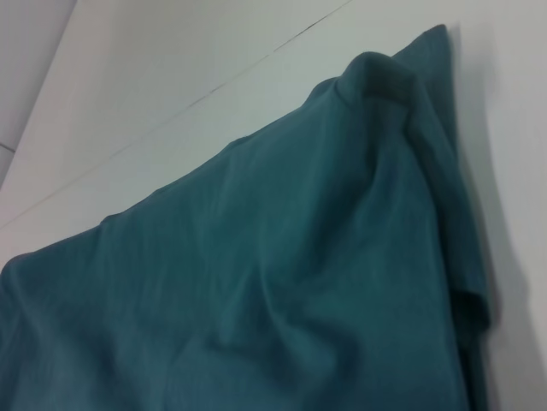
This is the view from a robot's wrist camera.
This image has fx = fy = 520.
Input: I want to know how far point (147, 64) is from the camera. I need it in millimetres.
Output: I'd say 639 mm.
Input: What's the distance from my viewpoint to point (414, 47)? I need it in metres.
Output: Around 0.308 m.
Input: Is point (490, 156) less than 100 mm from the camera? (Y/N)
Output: N
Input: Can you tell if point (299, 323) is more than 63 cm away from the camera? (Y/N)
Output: N
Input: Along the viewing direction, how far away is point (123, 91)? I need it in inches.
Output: Point (123, 91) sits about 26.1 in away.
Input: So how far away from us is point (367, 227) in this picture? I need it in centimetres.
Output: Approximately 27.1 cm.
